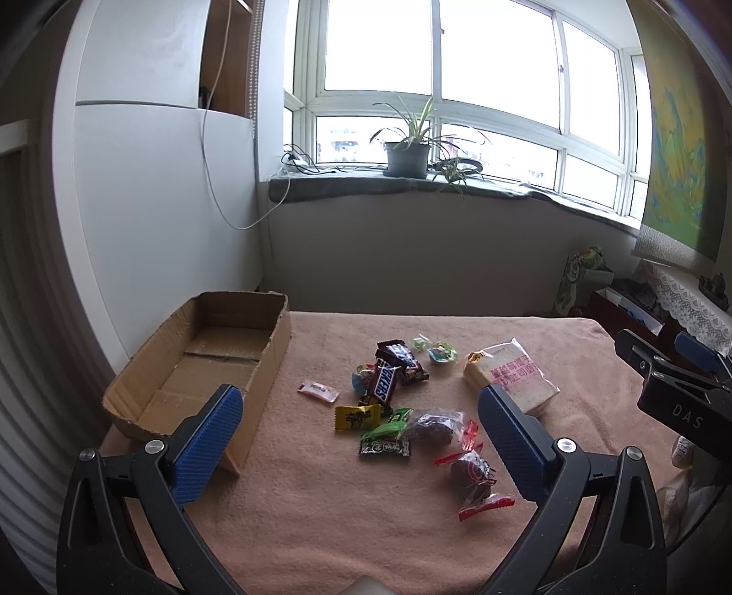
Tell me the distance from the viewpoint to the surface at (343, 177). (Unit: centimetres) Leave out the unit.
76.3
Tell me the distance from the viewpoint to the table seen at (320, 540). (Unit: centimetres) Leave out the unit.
16.9
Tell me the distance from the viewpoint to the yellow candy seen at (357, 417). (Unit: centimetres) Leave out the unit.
28.0
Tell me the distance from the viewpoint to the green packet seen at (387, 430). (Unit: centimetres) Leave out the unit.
25.6
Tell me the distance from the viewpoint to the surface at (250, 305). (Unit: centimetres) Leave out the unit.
41.4
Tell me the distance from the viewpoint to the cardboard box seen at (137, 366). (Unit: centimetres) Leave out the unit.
26.2
